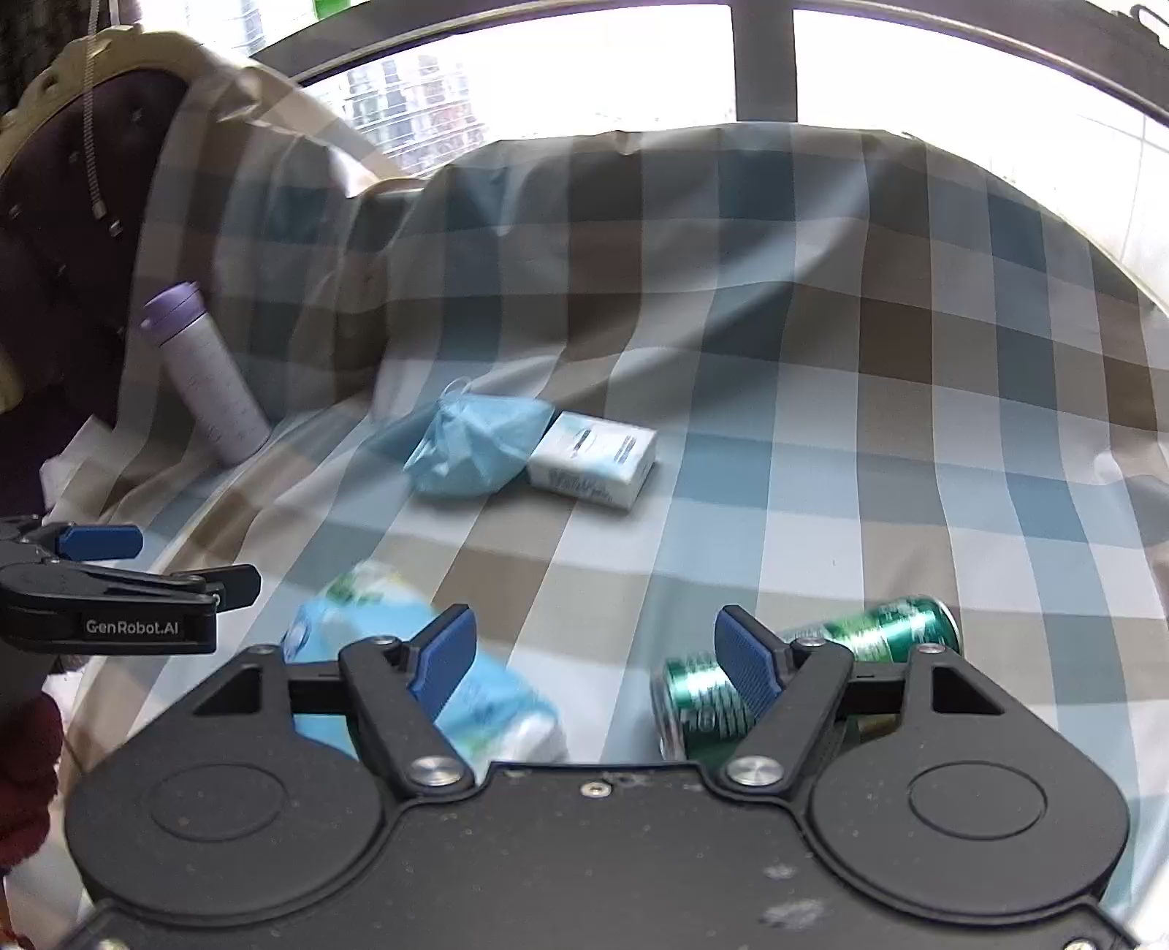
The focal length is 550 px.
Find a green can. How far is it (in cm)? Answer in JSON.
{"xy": [703, 717], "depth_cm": 19.6}
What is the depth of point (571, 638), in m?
0.285
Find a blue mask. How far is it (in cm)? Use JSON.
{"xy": [476, 443], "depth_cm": 35.7}
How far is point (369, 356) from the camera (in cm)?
48.7
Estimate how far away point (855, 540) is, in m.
0.308
